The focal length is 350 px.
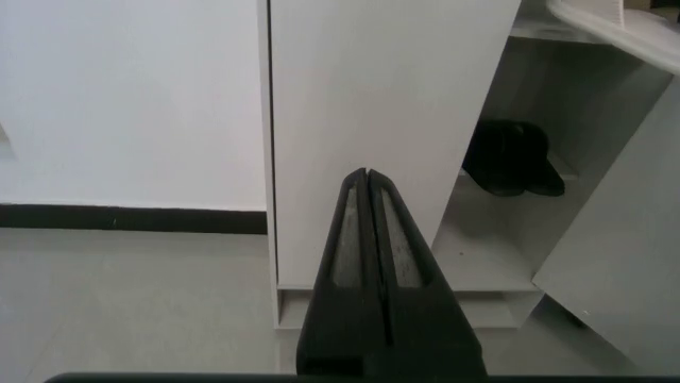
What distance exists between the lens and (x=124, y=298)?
0.690m

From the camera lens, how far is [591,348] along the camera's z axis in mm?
711

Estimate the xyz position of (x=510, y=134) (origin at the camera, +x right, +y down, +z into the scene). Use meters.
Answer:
(0.284, -0.101, 0.575)

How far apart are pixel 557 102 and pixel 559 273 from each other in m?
0.300

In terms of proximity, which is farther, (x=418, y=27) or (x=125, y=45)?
(x=125, y=45)

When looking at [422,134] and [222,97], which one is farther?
[222,97]

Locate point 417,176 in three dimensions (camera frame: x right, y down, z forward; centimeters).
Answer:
(10.0, -2.5, 44.5)

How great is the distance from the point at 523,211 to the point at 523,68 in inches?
10.85

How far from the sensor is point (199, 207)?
788 mm

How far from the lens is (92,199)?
30.01 inches

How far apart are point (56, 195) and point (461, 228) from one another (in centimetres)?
87.2

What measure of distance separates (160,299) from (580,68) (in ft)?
2.843

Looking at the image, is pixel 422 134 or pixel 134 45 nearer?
pixel 422 134

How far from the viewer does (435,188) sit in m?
0.461

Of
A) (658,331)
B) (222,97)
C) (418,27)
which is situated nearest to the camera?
(418,27)

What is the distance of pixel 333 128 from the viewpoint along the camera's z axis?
1.279 ft

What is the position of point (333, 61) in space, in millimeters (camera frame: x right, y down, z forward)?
(-6, -132, 344)

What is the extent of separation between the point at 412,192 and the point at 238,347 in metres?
0.434

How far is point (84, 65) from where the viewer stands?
1.967 feet

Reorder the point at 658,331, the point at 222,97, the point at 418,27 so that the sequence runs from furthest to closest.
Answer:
the point at 222,97 → the point at 658,331 → the point at 418,27

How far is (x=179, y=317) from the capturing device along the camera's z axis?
66.8cm

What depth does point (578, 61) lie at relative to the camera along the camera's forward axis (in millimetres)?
572

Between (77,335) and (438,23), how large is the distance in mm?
766
